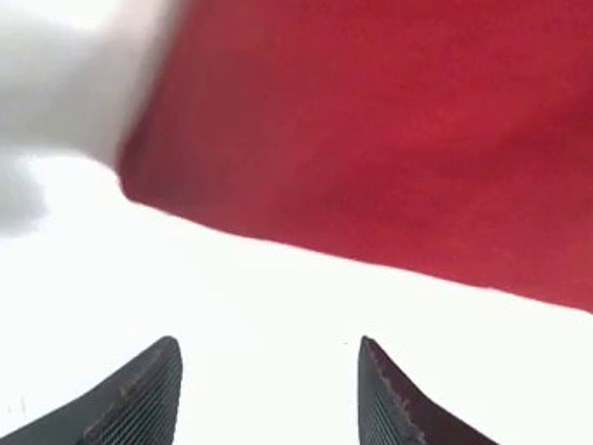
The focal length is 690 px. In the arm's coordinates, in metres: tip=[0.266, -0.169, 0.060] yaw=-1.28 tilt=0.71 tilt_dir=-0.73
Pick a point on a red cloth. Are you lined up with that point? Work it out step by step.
Red cloth: at (421, 35)
Spot straight below the gripper: (157, 253)
Gap right in the picture: about 0.085 m
Gap up in the picture: about 0.050 m
Picture right, in the arm's axes = (cos(yaw), sin(yaw)) = (cos(-1.28), sin(-1.28)) = (0.287, -0.958)
Picture up, in the arm's axes = (-sin(yaw), cos(yaw)) = (0.958, 0.287)
Move = gap right * picture right + gap up * picture up = 0.085 * (0.287, -0.958) + 0.050 * (0.958, 0.287) = (0.072, -0.067) m
New position = tip + move = (0.266, -0.169) + (0.072, -0.067) = (0.338, -0.236) m
Length of the move = sqrt(0.072^2 + (-0.067)^2) = 0.098 m
Lined up (within 0.02 m)? 0.098 >= 0.02, so no
